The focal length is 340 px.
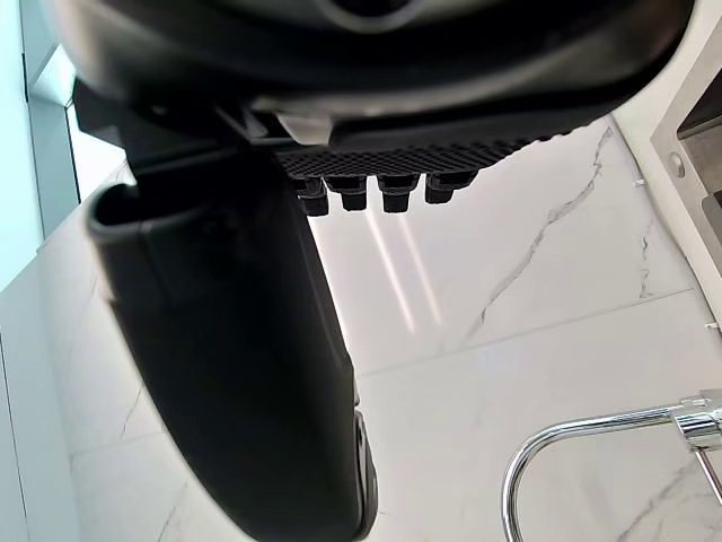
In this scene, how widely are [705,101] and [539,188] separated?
25.7cm

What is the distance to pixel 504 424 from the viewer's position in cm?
56.3

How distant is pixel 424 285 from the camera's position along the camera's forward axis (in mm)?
636

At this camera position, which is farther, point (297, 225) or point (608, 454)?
point (608, 454)

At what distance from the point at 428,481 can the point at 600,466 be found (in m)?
0.279

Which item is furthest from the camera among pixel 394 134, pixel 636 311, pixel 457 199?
pixel 457 199

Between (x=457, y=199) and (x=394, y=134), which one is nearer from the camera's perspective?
(x=394, y=134)

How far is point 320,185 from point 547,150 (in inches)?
21.79

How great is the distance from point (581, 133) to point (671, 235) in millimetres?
193

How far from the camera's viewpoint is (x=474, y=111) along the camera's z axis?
0.050 metres

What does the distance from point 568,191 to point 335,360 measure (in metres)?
0.575

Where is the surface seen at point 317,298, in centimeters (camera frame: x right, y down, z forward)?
(-1.0, 0.5, 6.5)

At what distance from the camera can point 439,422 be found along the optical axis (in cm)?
61.5

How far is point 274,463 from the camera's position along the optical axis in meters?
0.065

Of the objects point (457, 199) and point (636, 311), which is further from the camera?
point (457, 199)

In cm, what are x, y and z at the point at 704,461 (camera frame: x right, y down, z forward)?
(33.4, 18.6, 33.0)

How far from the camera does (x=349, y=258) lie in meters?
0.720

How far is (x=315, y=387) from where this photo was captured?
6.4 centimetres

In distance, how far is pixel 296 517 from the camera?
0.072 m

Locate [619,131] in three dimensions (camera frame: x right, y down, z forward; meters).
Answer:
(0.368, -0.210, 0.499)

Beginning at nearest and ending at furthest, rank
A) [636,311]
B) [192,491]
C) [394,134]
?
[394,134], [636,311], [192,491]

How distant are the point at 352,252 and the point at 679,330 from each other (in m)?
0.537

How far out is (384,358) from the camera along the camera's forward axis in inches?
26.49
